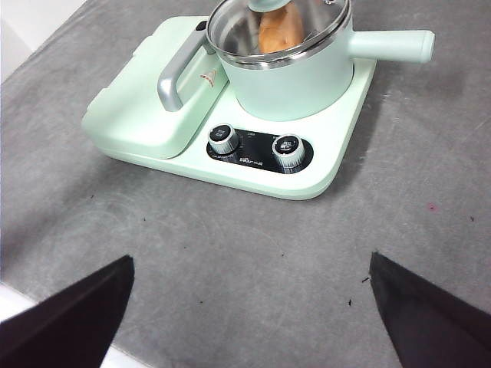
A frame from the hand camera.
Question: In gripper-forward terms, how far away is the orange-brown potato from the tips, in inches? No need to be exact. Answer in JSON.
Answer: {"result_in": 12}

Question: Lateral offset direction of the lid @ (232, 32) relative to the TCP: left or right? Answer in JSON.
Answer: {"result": "left"}

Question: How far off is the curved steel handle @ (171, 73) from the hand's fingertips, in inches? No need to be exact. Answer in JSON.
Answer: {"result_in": 14}

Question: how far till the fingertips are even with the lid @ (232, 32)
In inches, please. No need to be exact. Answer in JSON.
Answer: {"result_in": 14}

